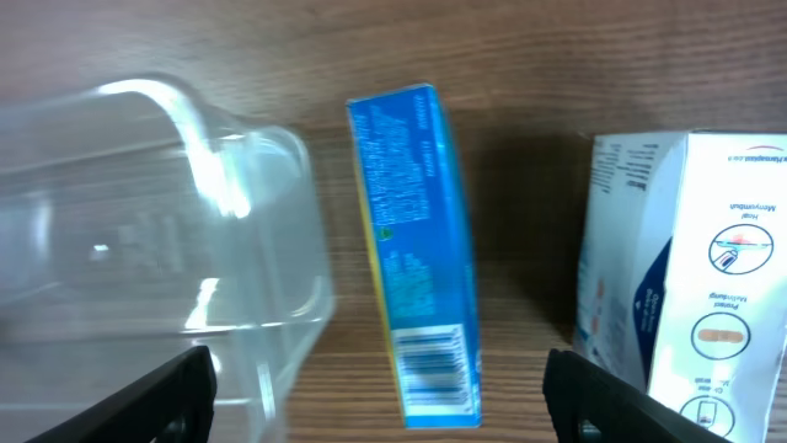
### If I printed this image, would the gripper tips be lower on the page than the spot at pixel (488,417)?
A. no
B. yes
A. no

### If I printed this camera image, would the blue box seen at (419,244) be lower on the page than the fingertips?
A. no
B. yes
A. no

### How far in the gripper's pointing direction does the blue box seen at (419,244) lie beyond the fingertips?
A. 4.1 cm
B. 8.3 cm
A. 4.1 cm

